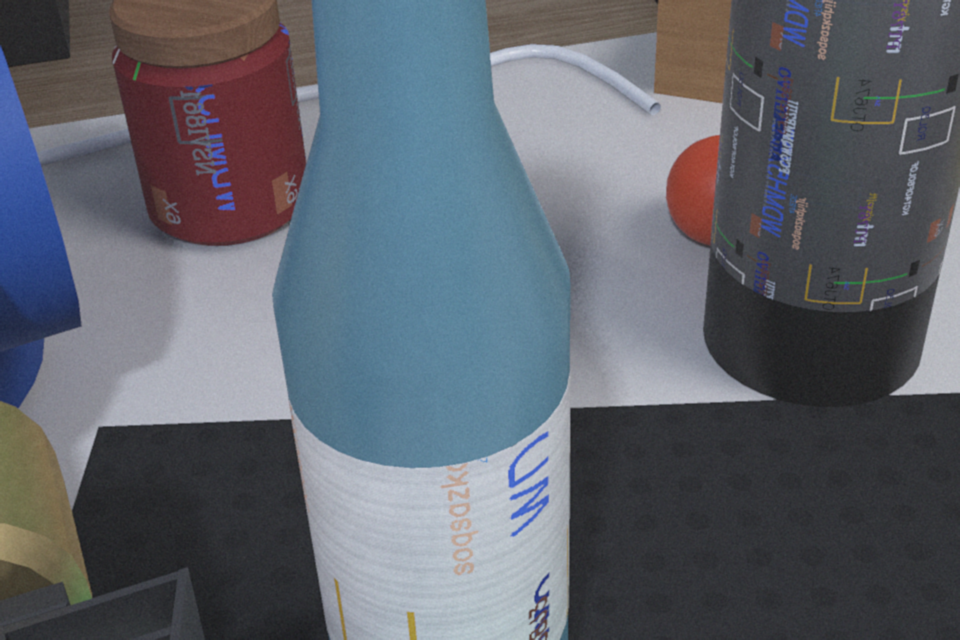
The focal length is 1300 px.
Measured in 3D, the distance from the spot at (31, 17) to the jar near (210, 115) is 66.7 inches.
By my estimate, the spot at (518, 230) is 9.4 inches from the camera.
From the viewpoint of this photo, the spot at (544, 343) is 9.8 inches away.
The estimated distance from the spot at (544, 343) to the spot at (889, 173) is 6.8 inches.
A string stretched from the spot at (484, 558) to the spot at (518, 230) would measure 2.9 inches.
Out of the spot at (889, 173) and the jar near (210, 115), closest to the camera is the spot at (889, 173).
